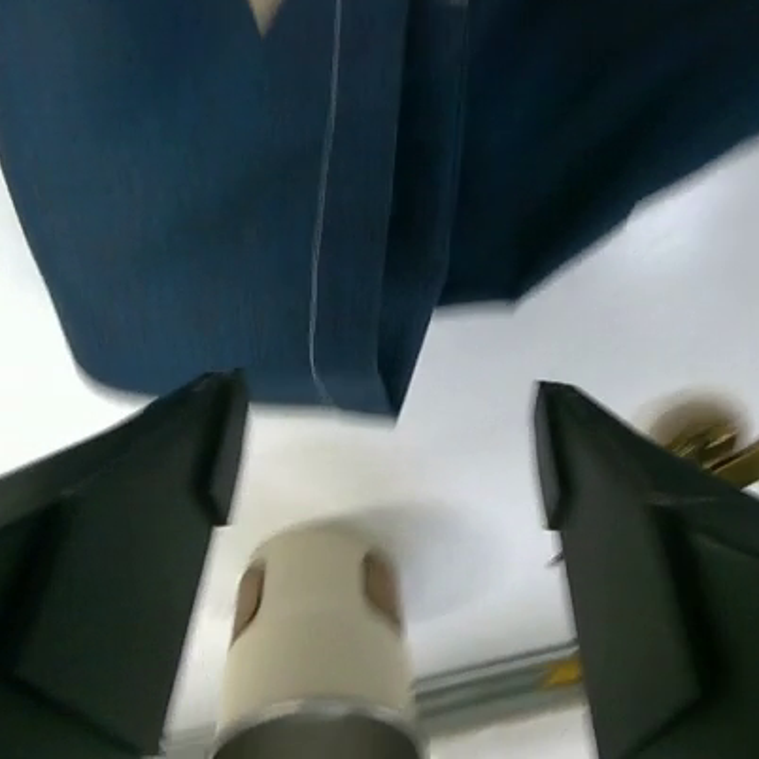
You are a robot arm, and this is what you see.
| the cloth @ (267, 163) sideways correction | 3.3 cm left. |
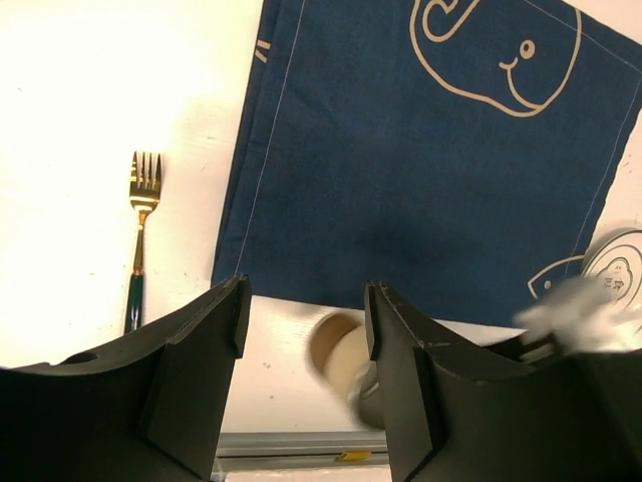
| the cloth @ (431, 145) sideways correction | 11.8 cm right. |
